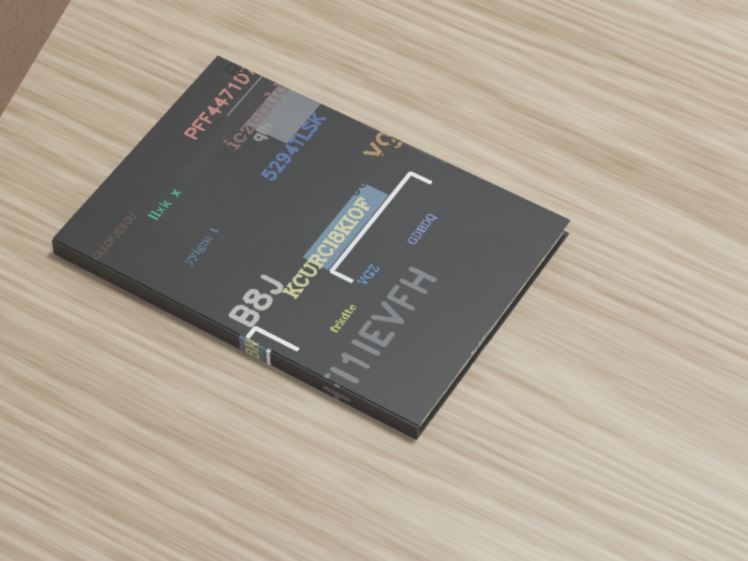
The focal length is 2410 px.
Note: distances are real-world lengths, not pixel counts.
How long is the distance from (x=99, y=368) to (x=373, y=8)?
237 millimetres

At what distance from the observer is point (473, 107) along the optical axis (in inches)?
43.29

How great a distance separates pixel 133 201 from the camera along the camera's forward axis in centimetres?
105.5

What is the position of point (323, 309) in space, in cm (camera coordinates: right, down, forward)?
(-2.1, 1.2, 101.8)

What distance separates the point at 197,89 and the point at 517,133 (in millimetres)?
146

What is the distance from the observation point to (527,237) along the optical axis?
3.413ft

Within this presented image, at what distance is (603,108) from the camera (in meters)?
1.098

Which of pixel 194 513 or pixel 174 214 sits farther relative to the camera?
pixel 174 214

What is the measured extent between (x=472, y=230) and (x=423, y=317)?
0.052 meters

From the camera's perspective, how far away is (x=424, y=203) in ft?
3.454

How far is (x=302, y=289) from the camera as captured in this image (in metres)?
1.025

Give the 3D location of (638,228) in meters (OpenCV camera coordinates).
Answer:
(0.116, -0.023, 1.055)

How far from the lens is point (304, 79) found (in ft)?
3.648

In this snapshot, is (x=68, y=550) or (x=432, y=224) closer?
(x=68, y=550)

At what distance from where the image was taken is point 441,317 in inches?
39.95

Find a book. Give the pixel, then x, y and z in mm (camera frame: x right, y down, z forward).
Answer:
(314,243), at (-26, -16, 1040)

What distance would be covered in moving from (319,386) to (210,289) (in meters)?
0.066
